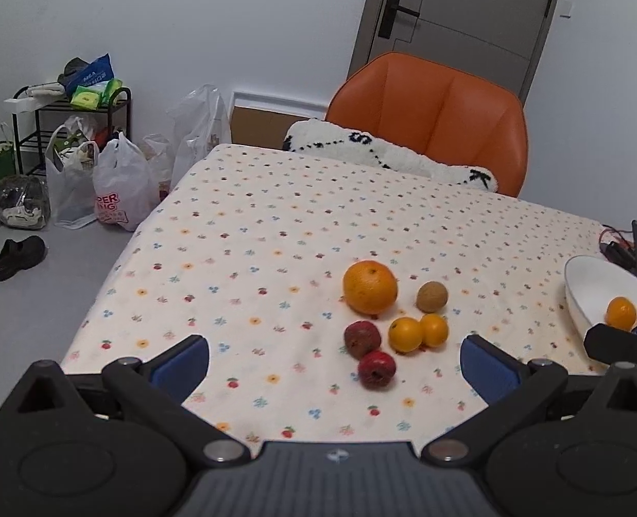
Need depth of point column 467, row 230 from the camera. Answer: 0.45 m
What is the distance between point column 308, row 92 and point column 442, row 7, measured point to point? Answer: 0.73 m
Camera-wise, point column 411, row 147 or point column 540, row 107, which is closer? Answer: point column 411, row 147
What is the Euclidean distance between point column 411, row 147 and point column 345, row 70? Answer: 0.89 m
